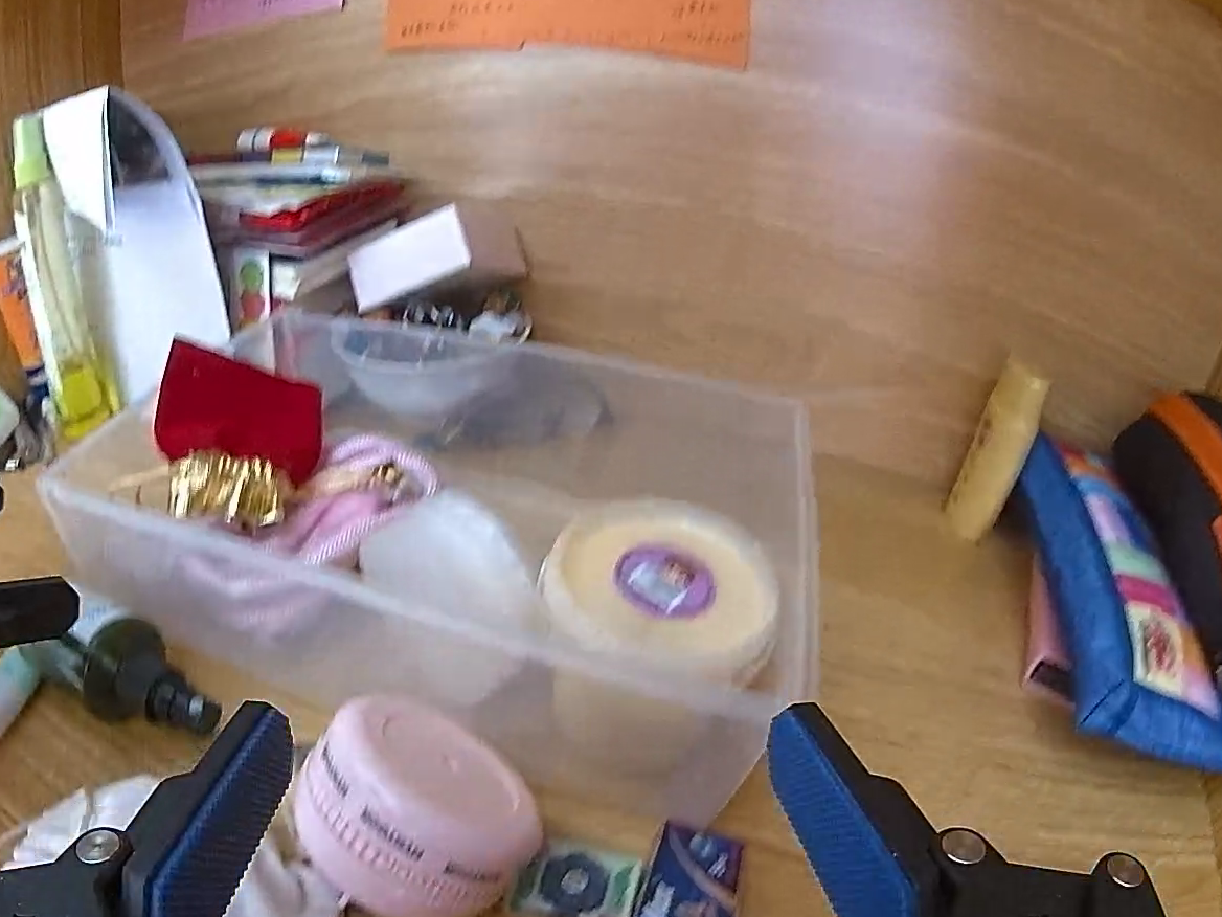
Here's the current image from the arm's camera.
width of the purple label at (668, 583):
29 millimeters
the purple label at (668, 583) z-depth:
176 millimeters
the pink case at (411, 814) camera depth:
127 millimeters
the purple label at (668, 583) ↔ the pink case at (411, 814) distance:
92 millimeters
